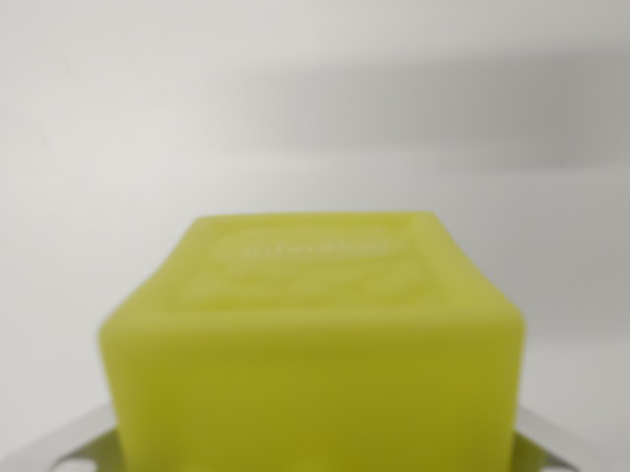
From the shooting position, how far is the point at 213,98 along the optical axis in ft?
0.990

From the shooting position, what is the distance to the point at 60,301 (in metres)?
0.340

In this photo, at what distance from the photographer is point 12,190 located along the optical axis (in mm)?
319

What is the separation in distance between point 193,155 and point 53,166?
8.9cm

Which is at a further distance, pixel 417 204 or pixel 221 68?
pixel 417 204

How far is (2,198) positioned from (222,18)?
0.595 ft

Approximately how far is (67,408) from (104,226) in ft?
0.466

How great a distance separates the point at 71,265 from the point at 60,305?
31mm

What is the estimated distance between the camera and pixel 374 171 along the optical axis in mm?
312

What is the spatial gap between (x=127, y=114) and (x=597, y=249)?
307mm

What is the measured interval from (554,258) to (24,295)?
1.160 ft

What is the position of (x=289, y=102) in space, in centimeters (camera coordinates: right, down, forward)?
(-2.0, -8.2, 30.1)

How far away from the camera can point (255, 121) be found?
30.5 cm

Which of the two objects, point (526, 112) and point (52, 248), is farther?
point (52, 248)

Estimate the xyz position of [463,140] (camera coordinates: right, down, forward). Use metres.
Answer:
(0.086, -0.060, 0.306)

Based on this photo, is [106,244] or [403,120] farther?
[106,244]

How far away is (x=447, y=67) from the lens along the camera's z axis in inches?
11.61

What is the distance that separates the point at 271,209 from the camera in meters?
0.318

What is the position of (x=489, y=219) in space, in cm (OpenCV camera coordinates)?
(10.7, -1.1, 32.0)

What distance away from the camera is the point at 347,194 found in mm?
316

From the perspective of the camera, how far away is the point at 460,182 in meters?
0.313
